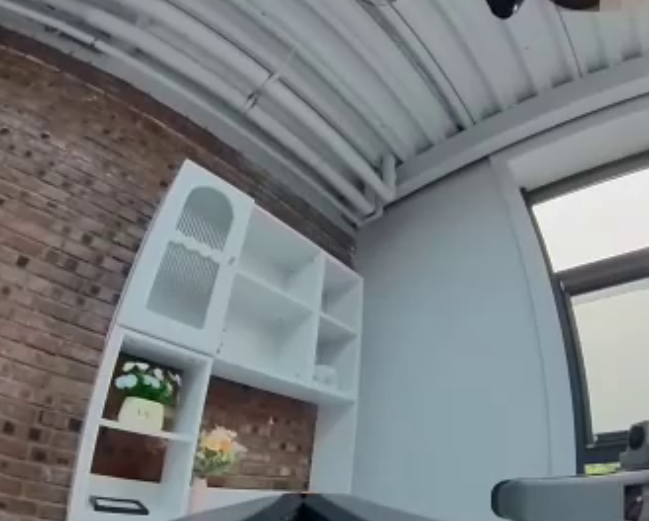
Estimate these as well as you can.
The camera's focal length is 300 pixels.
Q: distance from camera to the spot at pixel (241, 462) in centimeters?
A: Its depth is about 99.8 cm.
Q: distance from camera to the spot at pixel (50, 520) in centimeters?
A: Its depth is about 45.2 cm.
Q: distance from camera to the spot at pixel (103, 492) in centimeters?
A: Its depth is about 55.2 cm.
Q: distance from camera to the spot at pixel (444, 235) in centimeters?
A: Its depth is about 176.9 cm.
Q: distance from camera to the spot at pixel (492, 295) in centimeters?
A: Its depth is about 138.0 cm.
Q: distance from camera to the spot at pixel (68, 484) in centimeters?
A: Its depth is about 55.0 cm.
